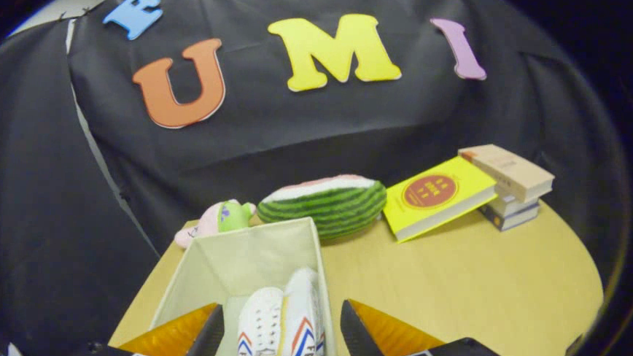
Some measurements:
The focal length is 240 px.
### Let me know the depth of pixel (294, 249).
Somewhere near 25.9 centimetres.

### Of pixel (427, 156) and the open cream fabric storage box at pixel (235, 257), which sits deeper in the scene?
Pixel (427, 156), I'd say.

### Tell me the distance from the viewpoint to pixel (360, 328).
Depth: 10.1 centimetres.

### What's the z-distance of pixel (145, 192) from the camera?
Roughly 72.1 centimetres from the viewpoint.

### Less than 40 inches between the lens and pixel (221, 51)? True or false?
True

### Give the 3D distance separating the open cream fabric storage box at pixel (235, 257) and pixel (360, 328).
Roughly 20.0 centimetres.

